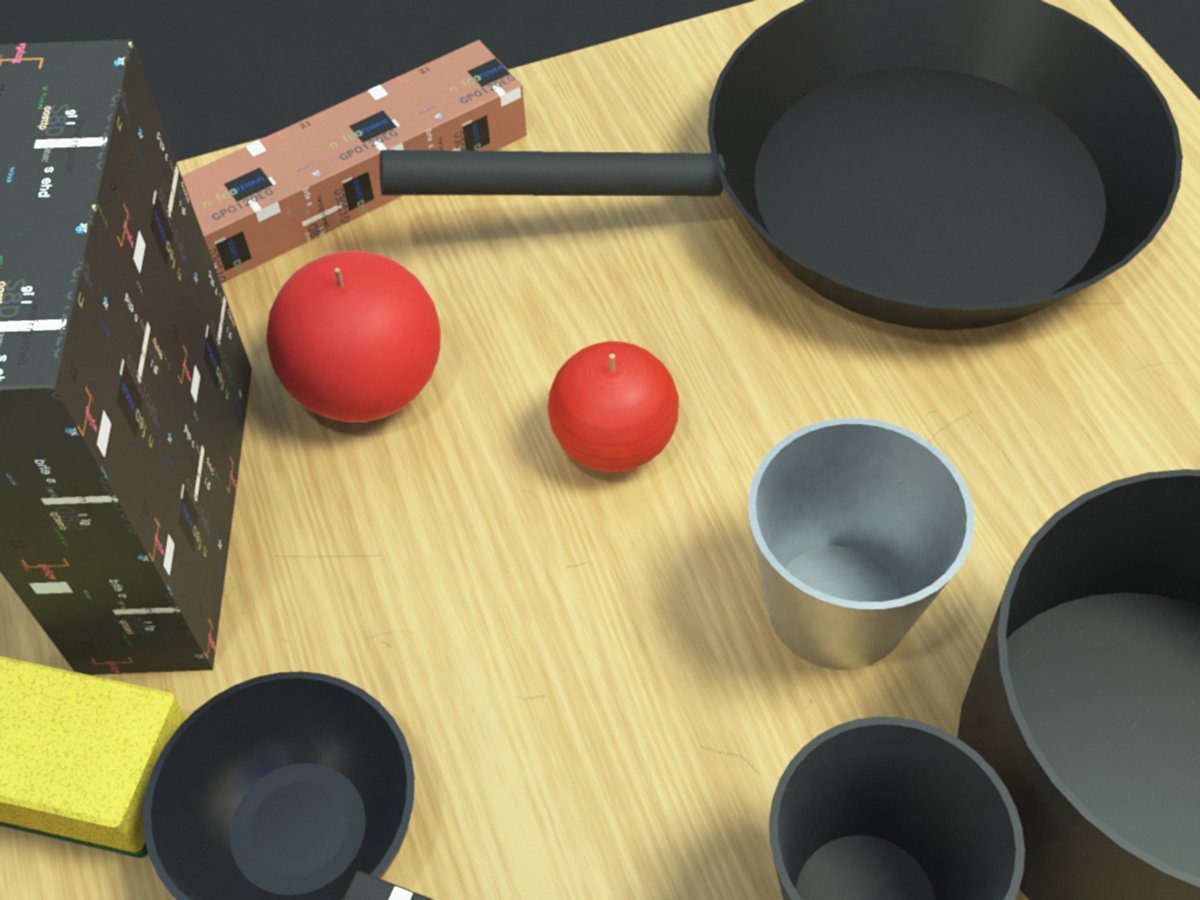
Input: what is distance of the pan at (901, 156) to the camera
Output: 31.1 in
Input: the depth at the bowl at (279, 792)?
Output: 23.5 in
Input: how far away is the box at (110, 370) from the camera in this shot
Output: 20.2 in
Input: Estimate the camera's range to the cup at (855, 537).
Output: 25.5 in
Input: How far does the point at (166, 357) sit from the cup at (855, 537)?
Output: 12.0 in
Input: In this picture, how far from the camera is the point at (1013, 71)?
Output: 32.1 in
